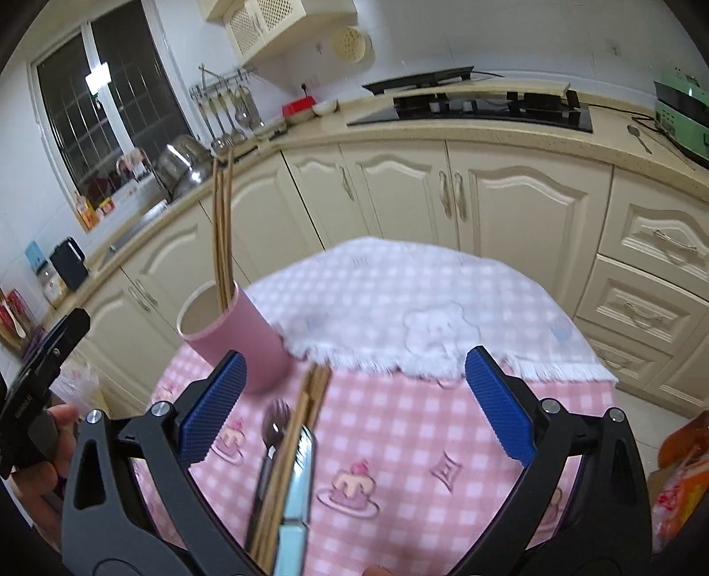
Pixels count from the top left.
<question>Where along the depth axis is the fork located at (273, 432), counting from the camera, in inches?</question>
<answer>~8.9 in</answer>
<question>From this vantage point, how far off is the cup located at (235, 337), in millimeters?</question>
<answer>~230 mm</answer>
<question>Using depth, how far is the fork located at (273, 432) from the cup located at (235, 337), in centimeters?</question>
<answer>~10.1 cm</answer>
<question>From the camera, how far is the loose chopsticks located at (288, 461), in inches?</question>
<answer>~7.7 in</answer>
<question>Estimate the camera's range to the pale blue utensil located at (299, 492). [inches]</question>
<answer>~6.8 in</answer>
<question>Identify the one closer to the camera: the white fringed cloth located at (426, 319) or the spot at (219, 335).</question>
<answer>the spot at (219, 335)</answer>
